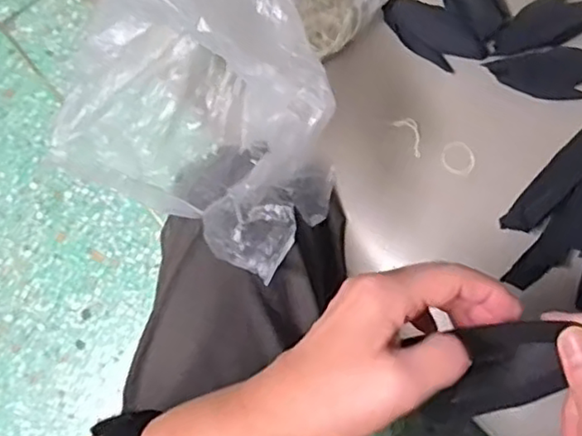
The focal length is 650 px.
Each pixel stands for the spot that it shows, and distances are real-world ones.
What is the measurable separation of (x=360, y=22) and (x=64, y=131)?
0.903ft

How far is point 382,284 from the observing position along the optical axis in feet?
1.004

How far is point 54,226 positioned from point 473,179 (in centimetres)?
70.1

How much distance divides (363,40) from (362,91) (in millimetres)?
47

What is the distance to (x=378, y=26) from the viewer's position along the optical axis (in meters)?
0.594

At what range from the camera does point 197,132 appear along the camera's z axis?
55.8 cm

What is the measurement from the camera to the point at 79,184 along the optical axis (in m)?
1.050

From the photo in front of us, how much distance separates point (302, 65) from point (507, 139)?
211 mm

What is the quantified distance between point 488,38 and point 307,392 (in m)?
0.405

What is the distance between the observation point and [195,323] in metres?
0.488

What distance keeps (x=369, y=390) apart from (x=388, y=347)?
0.79 inches

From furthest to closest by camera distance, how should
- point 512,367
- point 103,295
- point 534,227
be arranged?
point 103,295 → point 534,227 → point 512,367

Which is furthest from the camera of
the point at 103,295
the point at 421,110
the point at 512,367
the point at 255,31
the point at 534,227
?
the point at 103,295

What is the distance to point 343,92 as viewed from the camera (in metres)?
0.599

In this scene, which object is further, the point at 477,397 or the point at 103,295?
the point at 103,295

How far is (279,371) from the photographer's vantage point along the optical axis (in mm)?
314

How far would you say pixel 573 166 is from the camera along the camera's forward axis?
0.523 m

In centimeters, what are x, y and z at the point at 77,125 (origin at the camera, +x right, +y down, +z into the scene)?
(-17.8, -7.9, 58.0)

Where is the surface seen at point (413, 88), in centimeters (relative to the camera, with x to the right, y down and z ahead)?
(11.3, -11.9, 58.7)

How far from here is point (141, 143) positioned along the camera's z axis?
0.555 m

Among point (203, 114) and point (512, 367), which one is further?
point (203, 114)

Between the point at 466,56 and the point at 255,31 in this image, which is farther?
the point at 466,56

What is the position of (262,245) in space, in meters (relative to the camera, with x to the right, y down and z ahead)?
(-0.019, 0.019, 0.471)
